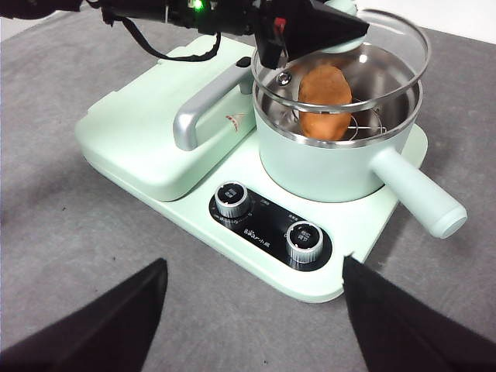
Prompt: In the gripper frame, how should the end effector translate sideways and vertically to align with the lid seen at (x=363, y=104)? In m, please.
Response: 0.091 to the right, then 0.029 up

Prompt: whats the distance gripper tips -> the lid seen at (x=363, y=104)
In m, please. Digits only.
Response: 0.215

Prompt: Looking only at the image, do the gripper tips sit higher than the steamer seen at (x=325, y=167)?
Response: no

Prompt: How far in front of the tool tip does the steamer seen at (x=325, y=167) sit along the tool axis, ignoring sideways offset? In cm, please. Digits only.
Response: 19.7

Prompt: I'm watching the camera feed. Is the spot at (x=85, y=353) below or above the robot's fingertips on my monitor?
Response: below

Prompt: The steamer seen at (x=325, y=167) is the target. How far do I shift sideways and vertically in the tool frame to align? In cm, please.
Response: 6.5 to the right, then 2.8 down

